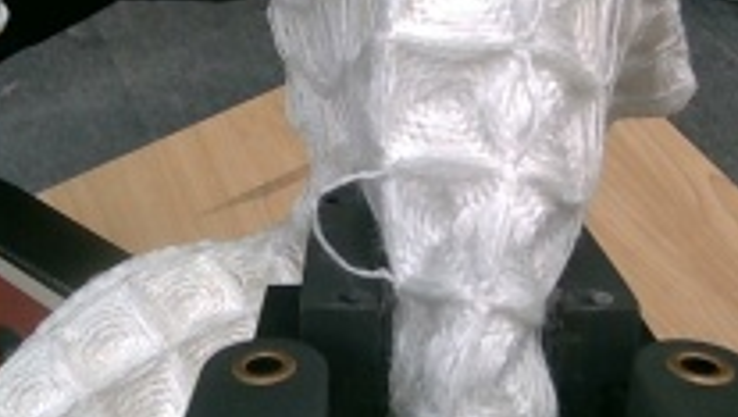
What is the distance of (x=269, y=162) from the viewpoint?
1.629 ft

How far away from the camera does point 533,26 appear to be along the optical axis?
0.077 meters

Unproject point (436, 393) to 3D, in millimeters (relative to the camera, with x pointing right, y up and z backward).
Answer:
(7, -19, -77)

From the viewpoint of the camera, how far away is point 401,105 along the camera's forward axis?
7.8cm

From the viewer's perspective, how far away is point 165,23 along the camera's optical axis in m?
1.430

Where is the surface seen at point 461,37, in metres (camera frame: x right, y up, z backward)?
(0.009, 0.017, -0.077)

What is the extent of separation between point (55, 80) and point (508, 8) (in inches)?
56.03

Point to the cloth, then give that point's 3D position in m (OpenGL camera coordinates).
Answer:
(475,101), at (0.011, 0.011, -0.077)

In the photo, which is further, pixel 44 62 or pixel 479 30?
pixel 44 62

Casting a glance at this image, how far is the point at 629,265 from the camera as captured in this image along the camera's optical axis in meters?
0.442

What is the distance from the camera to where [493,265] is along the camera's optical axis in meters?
0.077

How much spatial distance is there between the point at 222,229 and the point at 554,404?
0.405 m

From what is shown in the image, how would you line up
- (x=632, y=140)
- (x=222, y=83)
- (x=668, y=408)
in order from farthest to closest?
(x=222, y=83)
(x=632, y=140)
(x=668, y=408)

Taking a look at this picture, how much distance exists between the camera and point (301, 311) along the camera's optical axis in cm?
7.9

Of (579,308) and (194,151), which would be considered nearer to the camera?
(579,308)

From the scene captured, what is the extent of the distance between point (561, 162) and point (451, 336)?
2.1 cm

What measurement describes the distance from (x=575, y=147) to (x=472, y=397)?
0.089 ft

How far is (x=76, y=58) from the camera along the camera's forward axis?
1392 millimetres
